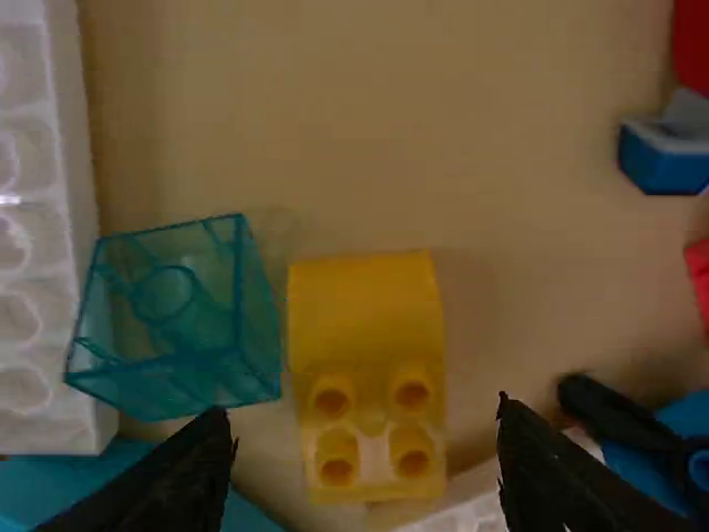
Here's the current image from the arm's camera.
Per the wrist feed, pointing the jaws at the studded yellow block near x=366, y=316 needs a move up.
